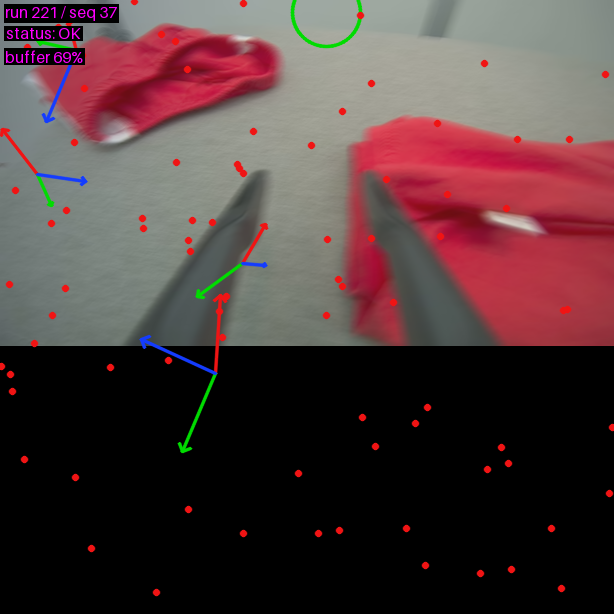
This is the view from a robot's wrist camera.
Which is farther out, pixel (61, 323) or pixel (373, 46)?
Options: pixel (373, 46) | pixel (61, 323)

pixel (373, 46)

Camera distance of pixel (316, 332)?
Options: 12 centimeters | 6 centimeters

12 centimeters

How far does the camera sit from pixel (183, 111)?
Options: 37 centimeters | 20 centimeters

20 centimeters

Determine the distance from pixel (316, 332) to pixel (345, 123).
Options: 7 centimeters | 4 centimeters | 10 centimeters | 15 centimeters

15 centimeters

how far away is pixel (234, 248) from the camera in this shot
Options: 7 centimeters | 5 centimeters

7 centimeters

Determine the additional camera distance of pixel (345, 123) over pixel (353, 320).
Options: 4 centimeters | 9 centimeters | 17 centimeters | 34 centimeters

9 centimeters

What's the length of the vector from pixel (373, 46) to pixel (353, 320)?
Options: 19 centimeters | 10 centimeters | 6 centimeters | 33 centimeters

33 centimeters

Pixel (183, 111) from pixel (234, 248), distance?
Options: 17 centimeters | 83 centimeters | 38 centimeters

17 centimeters

